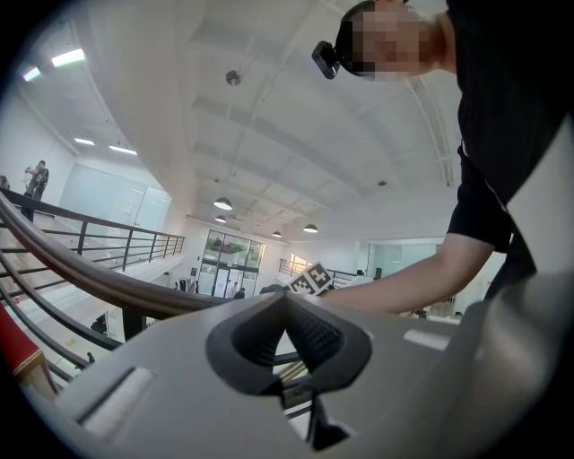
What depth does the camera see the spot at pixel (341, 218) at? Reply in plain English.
4.74 m.
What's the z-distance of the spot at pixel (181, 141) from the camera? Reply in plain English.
Maybe 2.36 m.
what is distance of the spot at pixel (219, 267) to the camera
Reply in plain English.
Roughly 6.83 m.
